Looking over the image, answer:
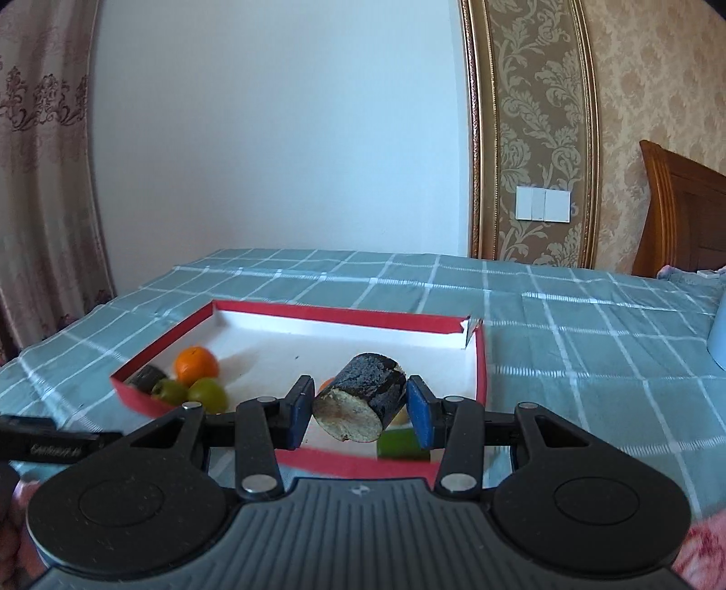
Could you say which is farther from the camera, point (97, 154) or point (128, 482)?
point (97, 154)

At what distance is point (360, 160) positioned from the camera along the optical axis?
2.825ft

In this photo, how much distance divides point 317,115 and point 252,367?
29.68 inches

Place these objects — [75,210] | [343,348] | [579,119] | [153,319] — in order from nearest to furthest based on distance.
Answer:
[343,348] < [153,319] < [579,119] < [75,210]

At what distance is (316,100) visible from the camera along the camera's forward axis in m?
0.802

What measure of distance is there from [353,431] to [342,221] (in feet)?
2.775

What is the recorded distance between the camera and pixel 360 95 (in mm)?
793

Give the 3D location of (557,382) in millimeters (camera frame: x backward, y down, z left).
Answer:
(-278, 76, -189)

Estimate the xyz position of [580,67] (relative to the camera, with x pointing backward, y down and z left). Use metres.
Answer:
(-0.628, -0.663, -0.621)

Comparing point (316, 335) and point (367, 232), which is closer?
point (316, 335)

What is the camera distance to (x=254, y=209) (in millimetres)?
922

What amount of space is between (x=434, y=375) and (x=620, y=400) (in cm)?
18.9

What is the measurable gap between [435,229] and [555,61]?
0.622 metres

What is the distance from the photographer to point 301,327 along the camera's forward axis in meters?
0.382

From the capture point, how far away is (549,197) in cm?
77.9

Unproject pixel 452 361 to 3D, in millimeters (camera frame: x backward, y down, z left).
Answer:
(-322, 57, -91)

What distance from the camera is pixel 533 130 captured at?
0.717m

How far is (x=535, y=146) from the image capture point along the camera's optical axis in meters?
0.733

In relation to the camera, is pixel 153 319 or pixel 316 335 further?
pixel 153 319

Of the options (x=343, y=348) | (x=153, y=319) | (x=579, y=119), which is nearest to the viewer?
(x=343, y=348)

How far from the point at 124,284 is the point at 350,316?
3.491ft

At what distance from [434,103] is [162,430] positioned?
0.951 meters

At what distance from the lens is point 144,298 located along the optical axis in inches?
20.70
